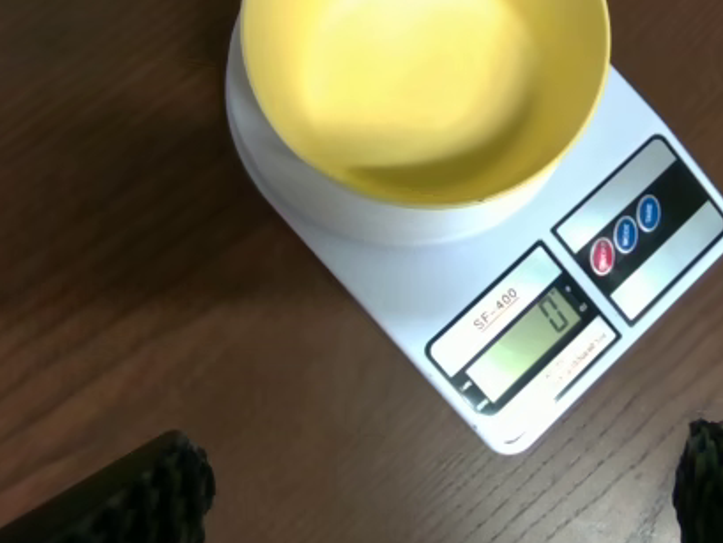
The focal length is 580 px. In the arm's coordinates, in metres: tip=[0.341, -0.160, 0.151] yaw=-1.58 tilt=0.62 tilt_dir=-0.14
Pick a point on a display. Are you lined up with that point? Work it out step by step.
Display: at (550, 321)
Spot straight below the gripper: (409, 396)
Gap right in the image ≈ 0.059 m
Gap up in the image ≈ 0.033 m
Image right, in the arm's axes = (cos(yaw), sin(yaw)) = (cos(-1.58), sin(-1.58)) = (-0.009, -1.000)
Image up, in the arm's axes = (-sin(yaw), cos(yaw)) = (1.000, -0.009)
Move = gap right × image right + gap up × image up = 0.059 × (-0.009, -1.000) + 0.033 × (1.000, -0.009) = (0.032, -0.059) m
Goal = tip + move = (0.341, -0.160) + (0.032, -0.059) = (0.373, -0.219) m
Length of the move = √(0.032² + (-0.059)²) = 0.067 m
Lined up (within 0.02 m)? 0.067 ≥ 0.02, so no
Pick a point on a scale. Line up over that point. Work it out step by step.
Scale: at (515, 306)
Spot straight below the gripper: (409, 396)
Gap right in the image ≈ 0.043 m
Gap up in the image ≈ 0.038 m
Image right, in the arm's axes = (cos(yaw), sin(yaw)) = (cos(-1.58), sin(-1.58)) = (-0.009, -1.000)
Image up, in the arm's axes = (-sin(yaw), cos(yaw)) = (1.000, -0.009)
Move = gap right × image right + gap up × image up = 0.043 × (-0.009, -1.000) + 0.038 × (1.000, -0.009) = (0.038, -0.043) m
Goal = tip + move = (0.341, -0.160) + (0.038, -0.043) = (0.379, -0.203) m
Length of the move = √(0.038² + (-0.043)²) = 0.057 m
Lined up to begin with (within 0.02 m)? 0.057 ≥ 0.02, so no
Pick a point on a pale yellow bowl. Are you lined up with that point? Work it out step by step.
Pale yellow bowl: at (428, 46)
Spot straight below the gripper: (409, 396)
Gap right in the image ≈ 0.004 m
Gap up in the image ≈ 0.140 m
Image right, in the arm's axes = (cos(yaw), sin(yaw)) = (cos(-1.58), sin(-1.58)) = (-0.009, -1.000)
Image up, in the arm's axes = (-sin(yaw), cos(yaw)) = (1.000, -0.009)
Move = gap right × image right + gap up × image up = 0.004 × (-0.009, -1.000) + 0.140 × (1.000, -0.009) = (0.140, -0.005) m
Goal = tip + move = (0.341, -0.160) + (0.140, -0.005) = (0.481, -0.165) m
Length of the move = √(0.140² + (-0.005)²) = 0.140 m
Lined up (within 0.02 m)? 0.140 ≥ 0.02, so no
